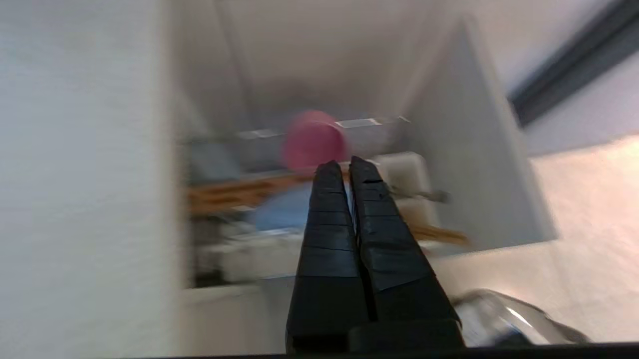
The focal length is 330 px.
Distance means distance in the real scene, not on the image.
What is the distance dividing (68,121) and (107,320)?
0.545 feet

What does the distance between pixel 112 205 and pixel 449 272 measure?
1.016 metres

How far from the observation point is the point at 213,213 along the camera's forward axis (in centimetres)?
55.2

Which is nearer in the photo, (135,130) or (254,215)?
(135,130)

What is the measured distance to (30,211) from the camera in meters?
0.245

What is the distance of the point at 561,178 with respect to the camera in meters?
1.122

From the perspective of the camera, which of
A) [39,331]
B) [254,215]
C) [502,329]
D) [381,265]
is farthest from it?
[502,329]

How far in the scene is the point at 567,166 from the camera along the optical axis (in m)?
1.133

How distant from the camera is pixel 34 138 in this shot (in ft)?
0.869

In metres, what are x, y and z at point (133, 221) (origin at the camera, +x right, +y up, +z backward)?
(-0.140, -0.028, -0.245)

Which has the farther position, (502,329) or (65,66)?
(502,329)

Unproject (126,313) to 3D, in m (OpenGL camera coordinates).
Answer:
(-0.134, -0.090, -0.225)

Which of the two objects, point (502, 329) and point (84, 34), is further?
point (502, 329)

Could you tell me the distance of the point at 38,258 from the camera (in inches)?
9.25

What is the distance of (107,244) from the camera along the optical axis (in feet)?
0.786

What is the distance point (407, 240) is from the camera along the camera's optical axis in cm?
8.7

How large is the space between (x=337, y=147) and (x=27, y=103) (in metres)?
0.404

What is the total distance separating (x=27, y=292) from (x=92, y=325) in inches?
2.11

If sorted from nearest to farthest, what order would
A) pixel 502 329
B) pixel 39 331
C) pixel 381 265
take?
pixel 381 265
pixel 39 331
pixel 502 329

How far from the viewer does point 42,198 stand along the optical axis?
249 mm

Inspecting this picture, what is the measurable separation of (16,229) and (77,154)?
68 millimetres

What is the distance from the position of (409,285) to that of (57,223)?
0.276 meters

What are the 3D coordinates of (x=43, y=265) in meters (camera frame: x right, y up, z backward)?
(-0.199, -0.059, -0.234)
